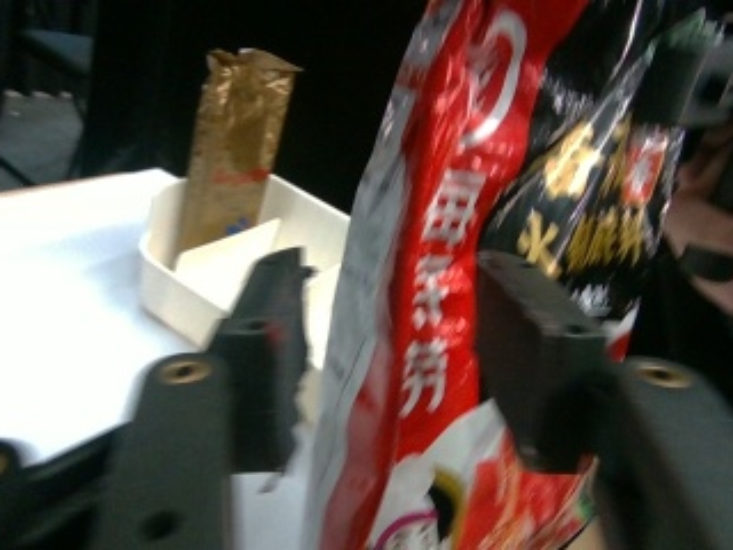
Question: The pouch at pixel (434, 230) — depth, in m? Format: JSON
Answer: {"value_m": 0.12}

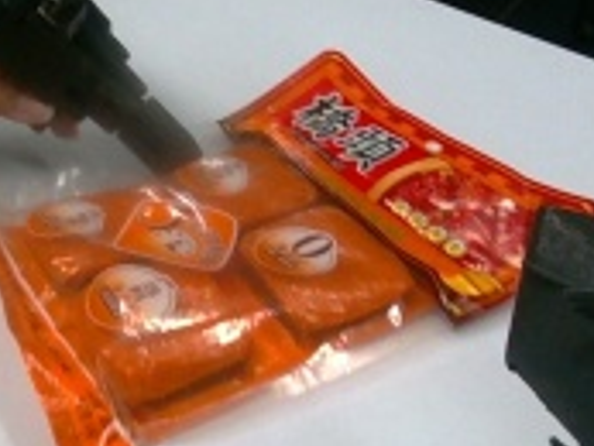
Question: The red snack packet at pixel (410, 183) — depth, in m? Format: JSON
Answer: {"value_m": 0.36}

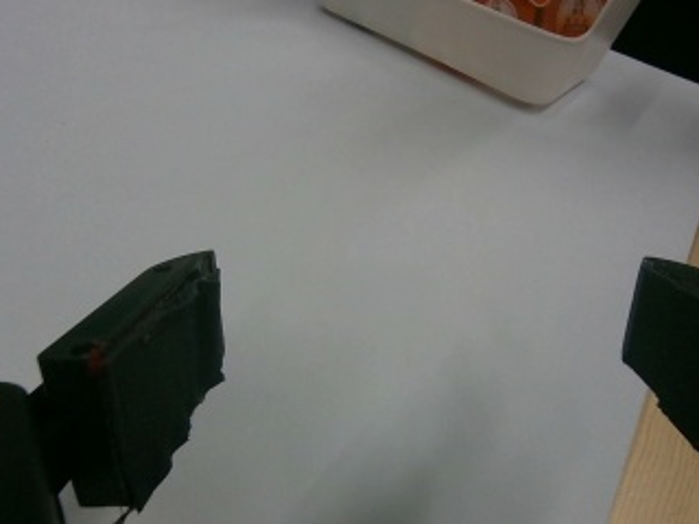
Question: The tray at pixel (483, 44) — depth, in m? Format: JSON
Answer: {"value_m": 0.31}

